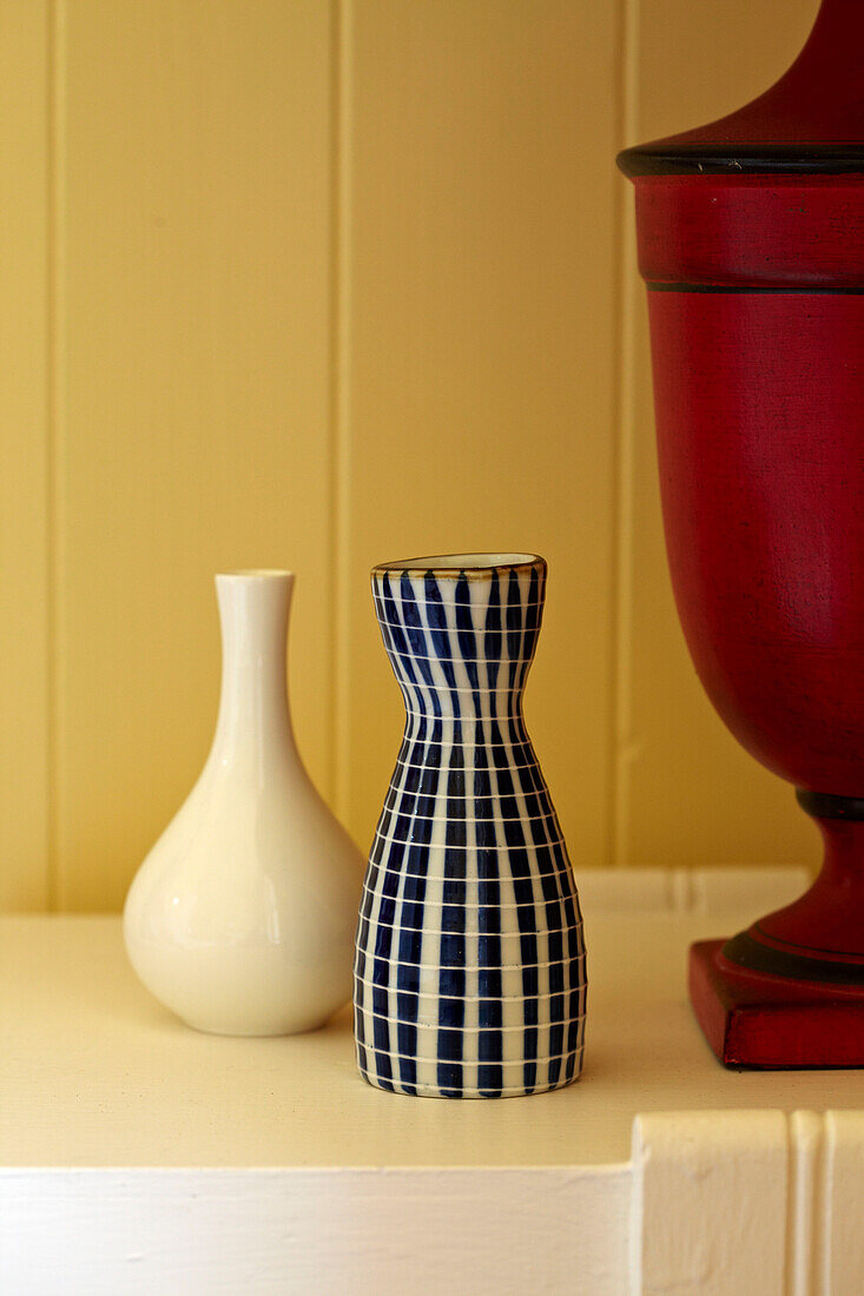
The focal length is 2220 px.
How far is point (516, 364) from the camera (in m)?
0.913
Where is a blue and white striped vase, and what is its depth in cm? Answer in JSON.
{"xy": [467, 850], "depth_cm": 68.0}
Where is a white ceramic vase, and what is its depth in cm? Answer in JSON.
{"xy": [248, 855], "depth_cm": 73.6}
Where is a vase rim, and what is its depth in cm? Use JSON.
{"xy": [461, 564], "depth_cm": 70.2}
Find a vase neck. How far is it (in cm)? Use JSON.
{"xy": [254, 668], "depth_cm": 74.7}
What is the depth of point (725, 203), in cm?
68.7
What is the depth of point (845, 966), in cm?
72.3
